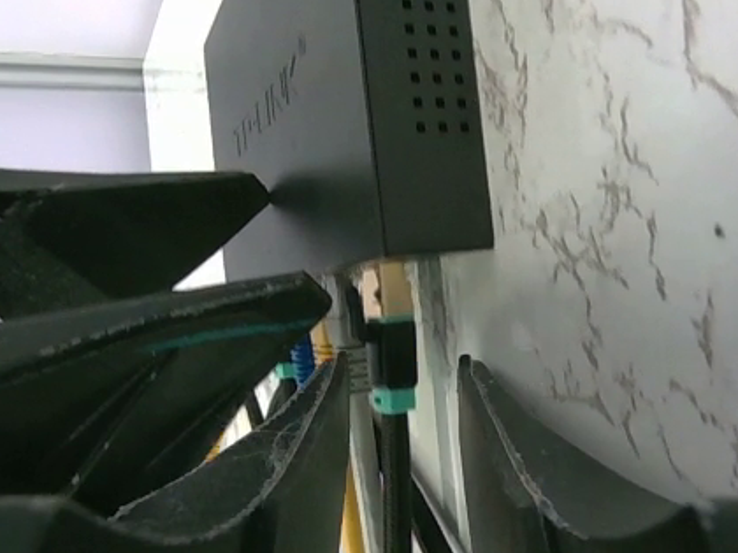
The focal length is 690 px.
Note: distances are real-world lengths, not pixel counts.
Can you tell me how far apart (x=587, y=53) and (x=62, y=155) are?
0.73 m

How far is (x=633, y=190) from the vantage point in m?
0.10

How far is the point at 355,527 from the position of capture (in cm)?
18.0

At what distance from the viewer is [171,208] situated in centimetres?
19.4

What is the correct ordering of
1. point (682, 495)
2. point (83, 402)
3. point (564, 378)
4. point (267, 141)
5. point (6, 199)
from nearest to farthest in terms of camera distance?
point (682, 495)
point (564, 378)
point (83, 402)
point (6, 199)
point (267, 141)

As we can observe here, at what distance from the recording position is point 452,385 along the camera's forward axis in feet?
0.53

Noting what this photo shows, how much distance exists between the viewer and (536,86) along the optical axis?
0.405 feet

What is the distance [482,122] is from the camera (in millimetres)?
141

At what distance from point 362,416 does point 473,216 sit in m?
0.07

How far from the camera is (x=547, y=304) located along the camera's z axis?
126 millimetres

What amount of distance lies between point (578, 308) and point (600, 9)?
0.05 m

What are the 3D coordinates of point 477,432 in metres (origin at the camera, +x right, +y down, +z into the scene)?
(0.018, 0.026, 0.112)

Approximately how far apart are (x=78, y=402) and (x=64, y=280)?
0.06 meters

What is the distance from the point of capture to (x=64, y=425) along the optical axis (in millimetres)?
146

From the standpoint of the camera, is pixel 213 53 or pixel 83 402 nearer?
pixel 83 402

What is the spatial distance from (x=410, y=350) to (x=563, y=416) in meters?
0.04

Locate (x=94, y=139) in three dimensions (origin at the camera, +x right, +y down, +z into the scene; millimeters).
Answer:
(-295, -148, 758)

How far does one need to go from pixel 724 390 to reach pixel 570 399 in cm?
3.4

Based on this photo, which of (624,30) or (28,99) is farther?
(28,99)

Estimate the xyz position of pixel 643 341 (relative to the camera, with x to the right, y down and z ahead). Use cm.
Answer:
(4.3, 1.0, 10.4)

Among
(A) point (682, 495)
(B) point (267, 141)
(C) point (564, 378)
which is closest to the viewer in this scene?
(A) point (682, 495)

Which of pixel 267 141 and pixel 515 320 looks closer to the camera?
pixel 515 320

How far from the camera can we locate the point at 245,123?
0.22m
